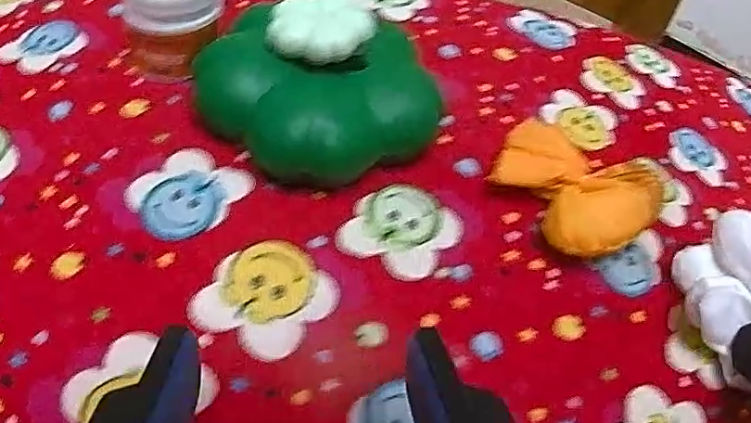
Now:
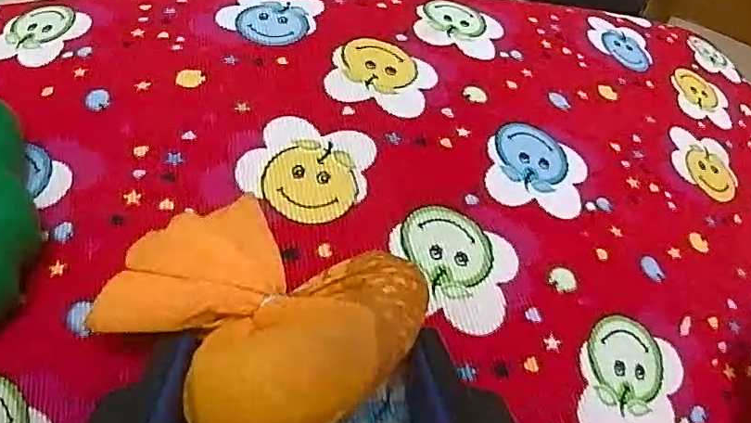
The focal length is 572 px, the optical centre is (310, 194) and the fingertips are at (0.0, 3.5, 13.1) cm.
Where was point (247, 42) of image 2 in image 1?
[533, 41]
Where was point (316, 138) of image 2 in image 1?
[583, 106]
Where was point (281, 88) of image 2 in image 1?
[559, 73]
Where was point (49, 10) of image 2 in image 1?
out of view
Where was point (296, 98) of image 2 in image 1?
[568, 81]
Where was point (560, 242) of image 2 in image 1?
[710, 196]
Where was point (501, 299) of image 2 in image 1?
[682, 212]
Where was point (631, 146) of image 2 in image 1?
[750, 160]
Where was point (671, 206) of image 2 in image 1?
out of view
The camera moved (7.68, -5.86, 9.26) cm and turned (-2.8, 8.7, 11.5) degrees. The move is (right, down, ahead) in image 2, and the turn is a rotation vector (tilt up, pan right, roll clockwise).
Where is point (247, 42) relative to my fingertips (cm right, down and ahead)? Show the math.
In image 1: (533, 41)
Lens distortion: too large to triangulate
Estimated depth ≈ 19.2 cm
Right of the camera ≈ -2.2 cm
Down from the camera ≈ -5.3 cm
From the fingertips = (right, down, depth) - fingertips = (-2.2, -5.3, 19.2) - (0.0, 3.5, 13.1) = (-2.2, -8.8, 6.1) cm
Would closing now pinch that exact spot? no
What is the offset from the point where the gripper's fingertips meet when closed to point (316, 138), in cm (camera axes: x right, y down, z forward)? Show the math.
In image 1: (583, 106)
Lens distortion: too large to triangulate
Estimated depth ≈ 16.6 cm
Right of the camera = (x - centre x) · depth / focal length = (316 - 310) · 16.6 / 572 = 0.2 cm
Down from the camera = (y - centre y) · depth / focal length = (138 - 194) · 16.6 / 572 = -1.6 cm
From the fingertips = (right, down, depth) - fingertips = (0.2, -1.6, 16.6) - (0.0, 3.5, 13.1) = (0.2, -5.1, 3.5) cm
Would closing now pinch that exact spot? no
